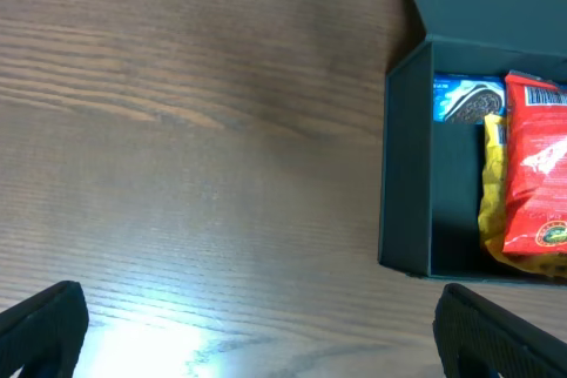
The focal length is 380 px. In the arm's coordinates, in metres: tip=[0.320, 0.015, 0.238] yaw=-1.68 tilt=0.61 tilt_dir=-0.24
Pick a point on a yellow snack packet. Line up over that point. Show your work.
Yellow snack packet: at (566, 265)
Going straight down, the gripper lands at: (230, 247)
Gap right in the image ≈ 0.282 m
Gap up in the image ≈ -0.013 m
Image right, in the arm's axes = (cos(yaw), sin(yaw)) = (cos(-1.68), sin(-1.68)) = (-0.109, -0.994)
Image up, in the arm's axes = (-sin(yaw), cos(yaw)) = (0.994, -0.109)
Move = gap right * image right + gap up * image up = 0.282 * (-0.109, -0.994) + (-0.013) * (0.994, -0.109) = (-0.044, -0.279) m
Target = tip + move = (0.320, 0.015) + (-0.044, -0.279) = (0.276, -0.264) m
Distance to move = sqrt((-0.044)^2 + (-0.279)^2) = 0.282 m
Lined up before the move (within 0.02 m)? 0.282 >= 0.02, so no
